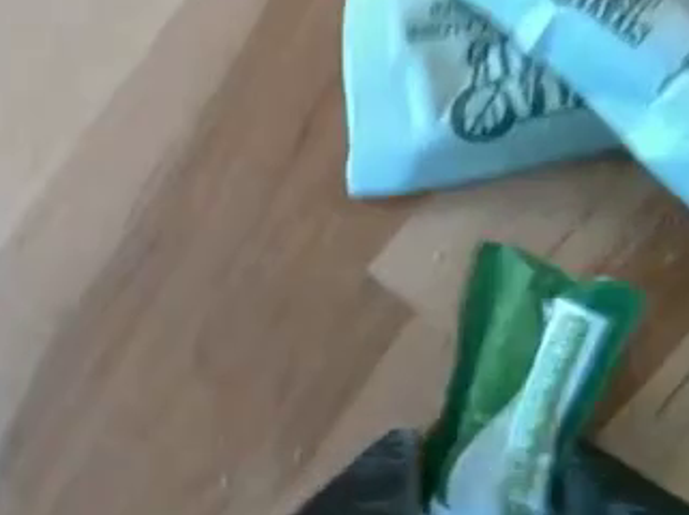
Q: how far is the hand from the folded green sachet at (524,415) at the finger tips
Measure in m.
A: 0.015 m.
